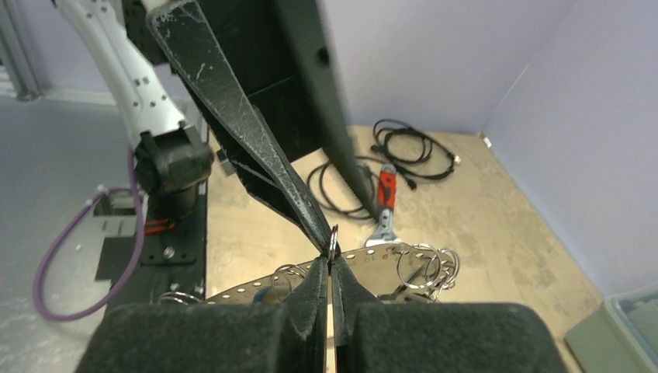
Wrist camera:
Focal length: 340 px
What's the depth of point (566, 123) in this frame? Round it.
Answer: 74 cm.
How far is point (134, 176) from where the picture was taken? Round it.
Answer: 45 cm.
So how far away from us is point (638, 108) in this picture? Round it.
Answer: 61 cm.
